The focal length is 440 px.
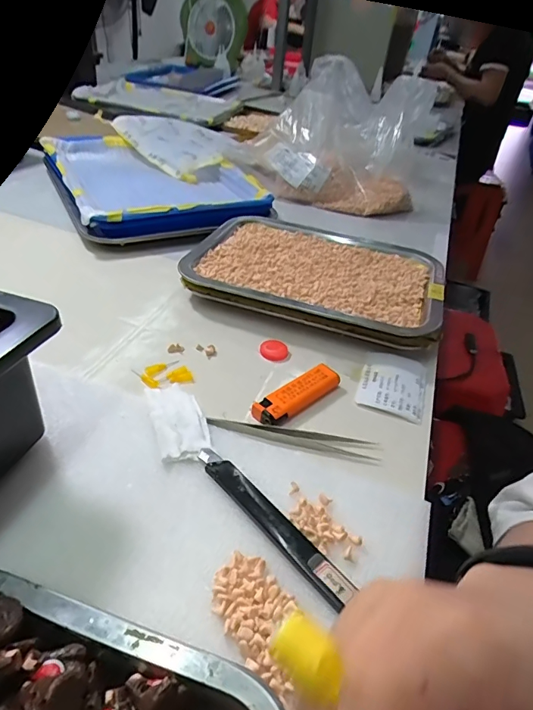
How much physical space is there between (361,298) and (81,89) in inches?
35.71

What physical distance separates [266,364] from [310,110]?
507 millimetres

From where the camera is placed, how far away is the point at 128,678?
18.5 centimetres

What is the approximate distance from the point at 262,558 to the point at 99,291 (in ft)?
1.07

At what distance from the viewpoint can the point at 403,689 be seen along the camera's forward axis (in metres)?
0.10

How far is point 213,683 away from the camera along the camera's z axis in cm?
18.5

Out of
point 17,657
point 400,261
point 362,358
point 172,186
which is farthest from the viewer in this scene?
point 172,186

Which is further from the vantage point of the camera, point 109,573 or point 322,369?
point 322,369

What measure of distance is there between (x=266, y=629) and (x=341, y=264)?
1.197 ft

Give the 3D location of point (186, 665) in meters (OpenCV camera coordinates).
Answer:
(-0.034, 0.133, 0.189)

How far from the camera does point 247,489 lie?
0.902 ft

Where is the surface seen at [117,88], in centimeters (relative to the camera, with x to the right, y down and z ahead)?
(-36.3, -65.2, 107.5)

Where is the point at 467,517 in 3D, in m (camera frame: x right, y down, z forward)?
(0.245, 0.198, 0.537)

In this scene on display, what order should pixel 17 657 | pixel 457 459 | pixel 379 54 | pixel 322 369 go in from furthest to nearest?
pixel 379 54 → pixel 457 459 → pixel 322 369 → pixel 17 657

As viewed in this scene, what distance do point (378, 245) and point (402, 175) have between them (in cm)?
22.8

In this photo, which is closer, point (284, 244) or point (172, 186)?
point (284, 244)

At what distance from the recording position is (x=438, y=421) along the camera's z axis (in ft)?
2.38

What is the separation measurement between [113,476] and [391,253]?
392 mm

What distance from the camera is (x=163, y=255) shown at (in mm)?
522

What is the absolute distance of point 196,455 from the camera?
0.29 m

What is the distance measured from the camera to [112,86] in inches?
42.41

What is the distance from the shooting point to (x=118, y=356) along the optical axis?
1.222 ft

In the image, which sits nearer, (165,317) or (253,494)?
(253,494)
